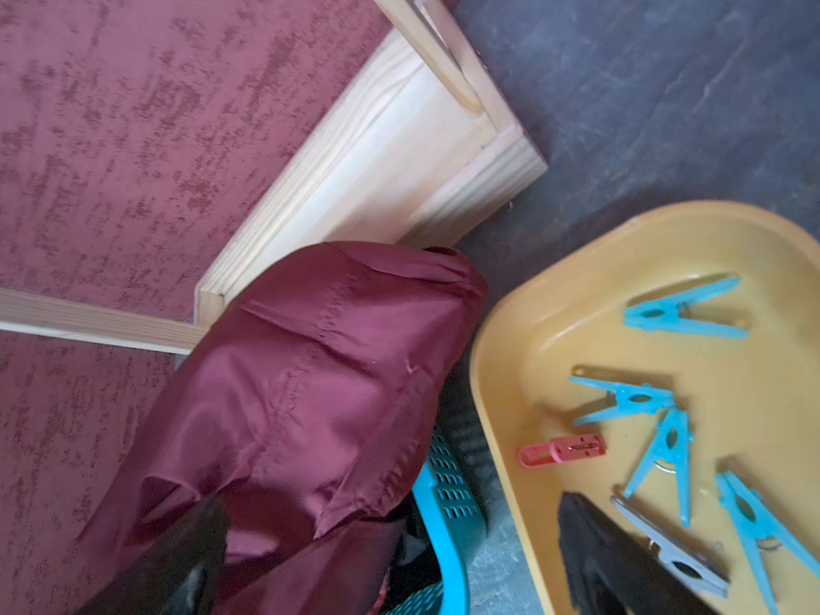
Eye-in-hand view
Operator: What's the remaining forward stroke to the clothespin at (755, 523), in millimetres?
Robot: Approx. 51 millimetres.
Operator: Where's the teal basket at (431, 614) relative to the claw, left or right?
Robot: I'd say right.
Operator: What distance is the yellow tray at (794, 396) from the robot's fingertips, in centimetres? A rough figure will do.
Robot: I'd put it at 22 centimetres.
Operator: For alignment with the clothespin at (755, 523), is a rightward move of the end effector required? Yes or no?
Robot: Yes
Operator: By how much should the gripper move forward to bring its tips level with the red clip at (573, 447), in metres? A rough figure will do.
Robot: Something like 0.09 metres.
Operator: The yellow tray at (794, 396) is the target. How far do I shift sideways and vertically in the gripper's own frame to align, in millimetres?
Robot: You'd move 202 millimetres right and 27 millimetres down.
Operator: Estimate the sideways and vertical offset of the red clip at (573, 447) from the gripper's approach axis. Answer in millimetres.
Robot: Move 108 millimetres right and 72 millimetres down.
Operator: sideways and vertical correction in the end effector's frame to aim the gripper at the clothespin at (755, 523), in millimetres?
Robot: It's 176 millimetres right and 74 millimetres down.
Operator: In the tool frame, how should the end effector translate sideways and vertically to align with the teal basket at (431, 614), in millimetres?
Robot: Move 22 millimetres right and 127 millimetres down.
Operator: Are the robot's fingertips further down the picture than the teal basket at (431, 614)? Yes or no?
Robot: No.
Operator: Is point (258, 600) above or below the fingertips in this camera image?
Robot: Point (258, 600) appears below the fingertips in the camera image.
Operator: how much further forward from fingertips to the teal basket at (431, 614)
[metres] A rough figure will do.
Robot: About 0.04 metres, forward only.
